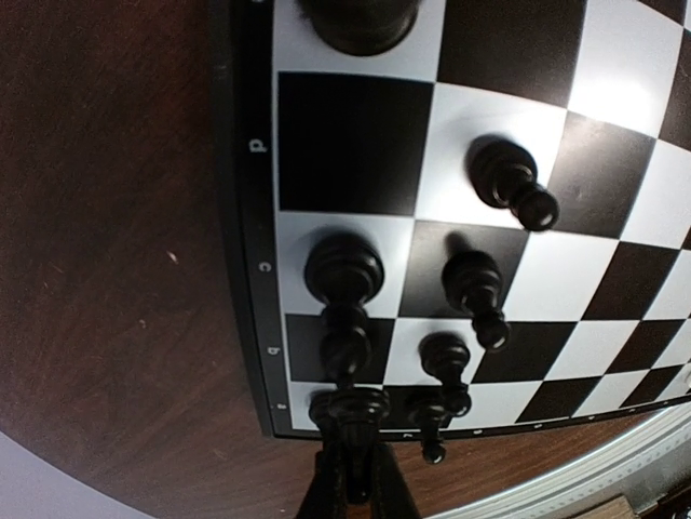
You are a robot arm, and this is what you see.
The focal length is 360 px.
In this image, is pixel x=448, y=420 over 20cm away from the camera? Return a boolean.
false
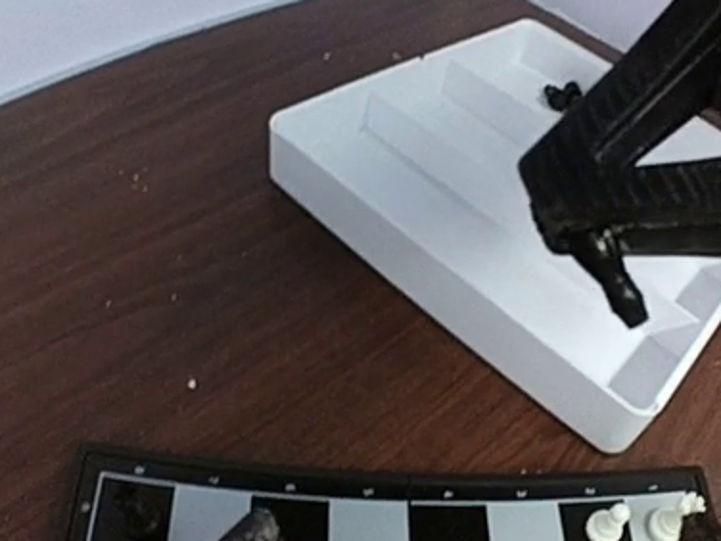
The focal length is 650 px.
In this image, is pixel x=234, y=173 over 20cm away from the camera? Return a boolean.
true
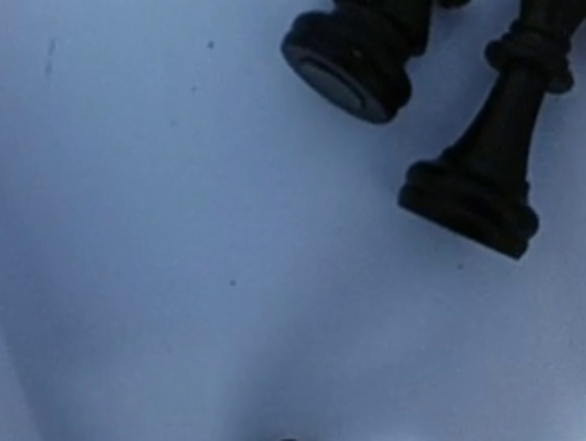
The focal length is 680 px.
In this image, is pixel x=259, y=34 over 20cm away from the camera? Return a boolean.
false
